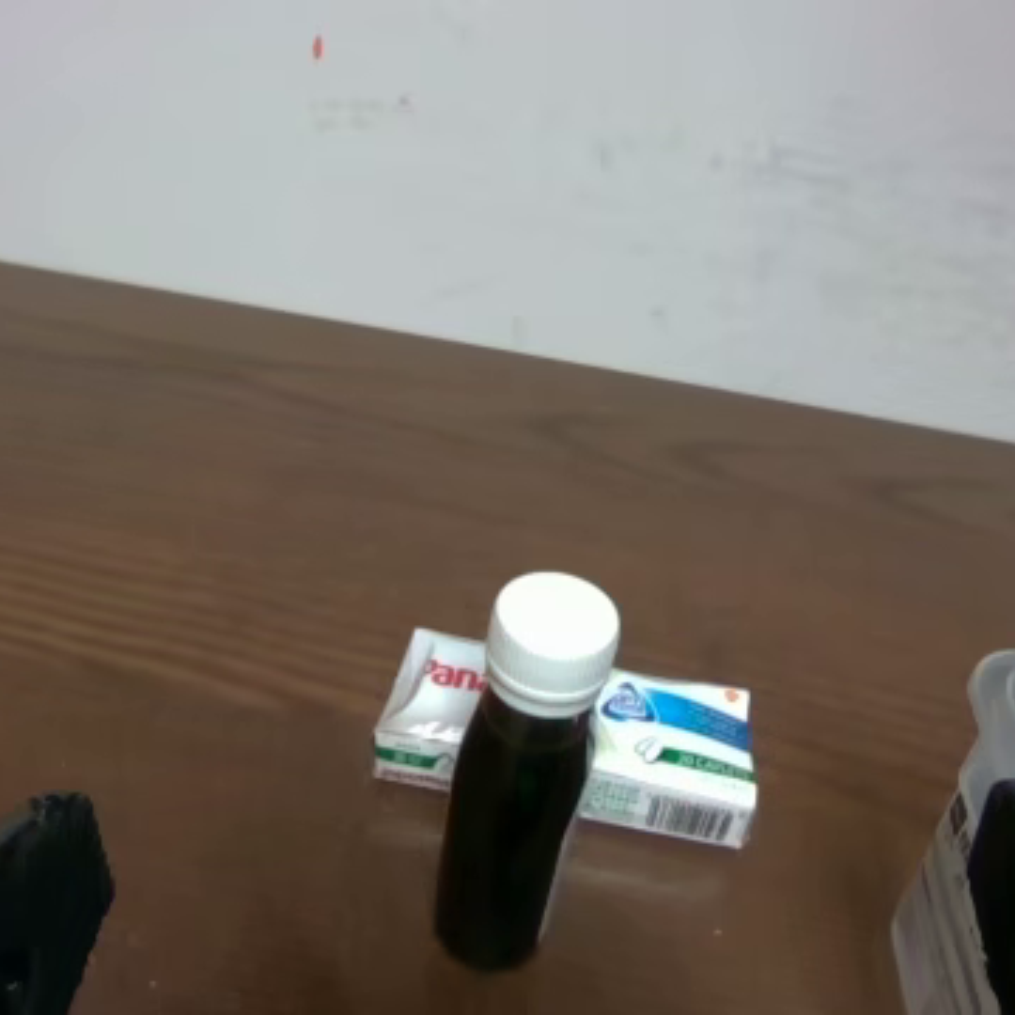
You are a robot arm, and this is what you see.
Q1. Nudging the Panadol box at x=669, y=785 so it sits further from the image's vertical centre line means moving it which way, left or right?
A1. right

Q2. Should a planner that only sees the right half of the picture be able to grasp the Panadol box at x=669, y=785?
A2. yes

